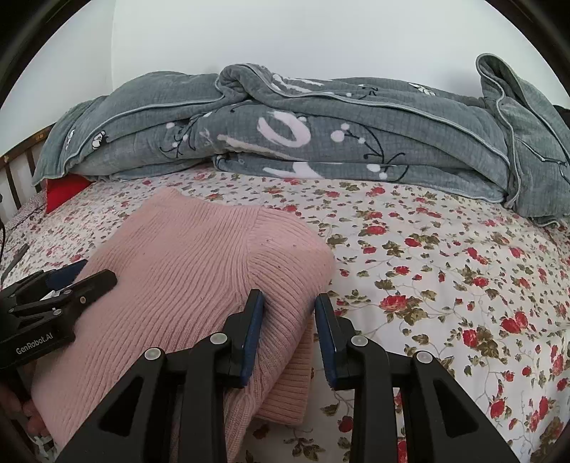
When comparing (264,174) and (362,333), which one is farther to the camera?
(264,174)

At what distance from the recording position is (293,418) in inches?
3.17

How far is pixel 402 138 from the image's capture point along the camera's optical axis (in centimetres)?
30.0

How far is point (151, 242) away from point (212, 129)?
0.294m

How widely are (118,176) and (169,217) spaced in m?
0.523

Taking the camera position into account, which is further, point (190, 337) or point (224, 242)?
point (224, 242)

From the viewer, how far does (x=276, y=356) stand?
94mm

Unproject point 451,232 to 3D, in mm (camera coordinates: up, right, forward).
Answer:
(14, 205, 222)

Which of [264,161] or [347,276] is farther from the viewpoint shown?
[264,161]

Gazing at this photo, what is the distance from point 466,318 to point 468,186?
0.999 feet

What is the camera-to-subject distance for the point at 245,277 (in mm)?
129

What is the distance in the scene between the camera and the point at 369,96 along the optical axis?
31.0 cm

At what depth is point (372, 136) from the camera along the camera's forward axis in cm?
31.4

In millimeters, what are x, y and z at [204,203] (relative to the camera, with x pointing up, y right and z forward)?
(41, -88, 213)

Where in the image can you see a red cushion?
(64, 192)

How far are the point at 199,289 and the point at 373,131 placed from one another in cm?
34.3

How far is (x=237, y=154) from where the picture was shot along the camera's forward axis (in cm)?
40.2

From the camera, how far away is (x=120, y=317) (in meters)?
0.098
